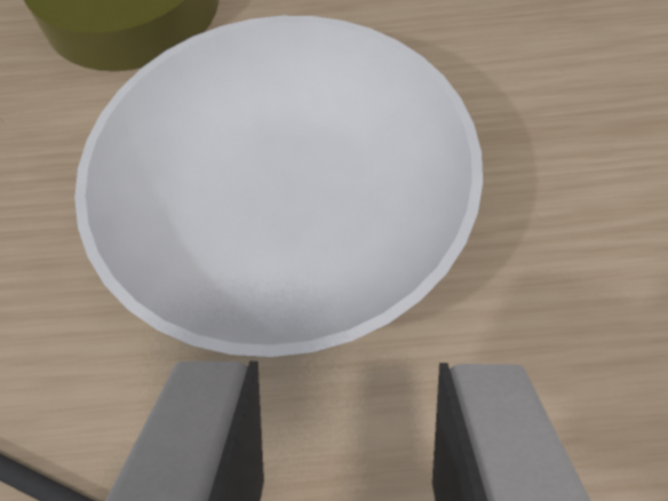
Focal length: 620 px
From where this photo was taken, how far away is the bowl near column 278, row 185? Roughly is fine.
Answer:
20 cm
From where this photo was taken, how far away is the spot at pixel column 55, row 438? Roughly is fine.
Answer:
17 cm
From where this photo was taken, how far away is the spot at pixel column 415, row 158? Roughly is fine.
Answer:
20 cm
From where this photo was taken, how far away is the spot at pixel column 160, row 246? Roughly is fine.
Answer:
19 cm
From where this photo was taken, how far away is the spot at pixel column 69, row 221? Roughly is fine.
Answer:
20 cm
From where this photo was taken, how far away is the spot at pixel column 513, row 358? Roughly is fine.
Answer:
18 cm
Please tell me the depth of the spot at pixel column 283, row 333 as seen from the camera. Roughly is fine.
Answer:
17 cm
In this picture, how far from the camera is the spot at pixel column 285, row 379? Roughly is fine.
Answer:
18 cm
